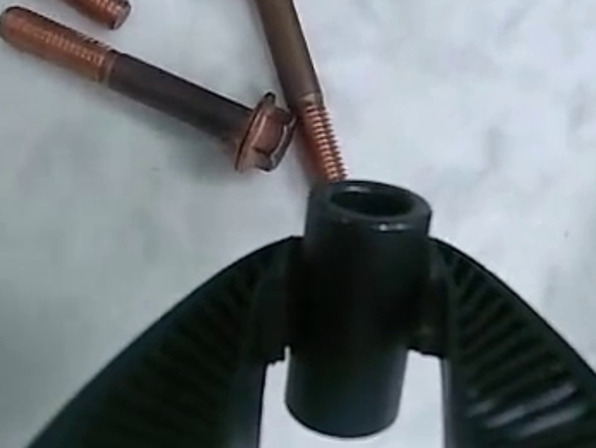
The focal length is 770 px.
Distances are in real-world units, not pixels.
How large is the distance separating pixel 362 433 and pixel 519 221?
0.092m

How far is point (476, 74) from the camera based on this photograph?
210 millimetres

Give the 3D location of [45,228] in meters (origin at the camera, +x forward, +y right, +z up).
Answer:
(0.187, -0.057, -0.001)

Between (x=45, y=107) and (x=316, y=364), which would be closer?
(x=316, y=364)

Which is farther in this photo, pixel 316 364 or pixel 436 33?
pixel 436 33

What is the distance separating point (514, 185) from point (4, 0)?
0.138m

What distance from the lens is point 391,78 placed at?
0.679 feet

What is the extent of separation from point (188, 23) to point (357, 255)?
11.2 cm

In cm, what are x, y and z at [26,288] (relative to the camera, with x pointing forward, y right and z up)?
(18.3, -5.9, -1.4)

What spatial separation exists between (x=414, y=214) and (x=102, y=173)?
9.8cm

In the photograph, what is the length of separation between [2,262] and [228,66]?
0.230ft

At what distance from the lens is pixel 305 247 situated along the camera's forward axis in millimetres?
124

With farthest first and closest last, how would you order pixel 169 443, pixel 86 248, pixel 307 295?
1. pixel 86 248
2. pixel 307 295
3. pixel 169 443

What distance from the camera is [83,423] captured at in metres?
0.092

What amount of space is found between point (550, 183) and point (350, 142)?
56 mm

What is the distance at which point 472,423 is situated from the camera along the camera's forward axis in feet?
0.292

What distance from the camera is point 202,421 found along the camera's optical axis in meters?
0.093

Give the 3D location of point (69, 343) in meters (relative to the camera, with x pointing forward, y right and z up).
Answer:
(0.181, -0.049, -0.026)

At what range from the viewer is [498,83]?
0.689 ft

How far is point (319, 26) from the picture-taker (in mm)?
209

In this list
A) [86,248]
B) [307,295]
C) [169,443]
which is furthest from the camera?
[86,248]

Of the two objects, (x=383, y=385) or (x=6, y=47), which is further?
(x=6, y=47)

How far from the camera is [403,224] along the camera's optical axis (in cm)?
11.7
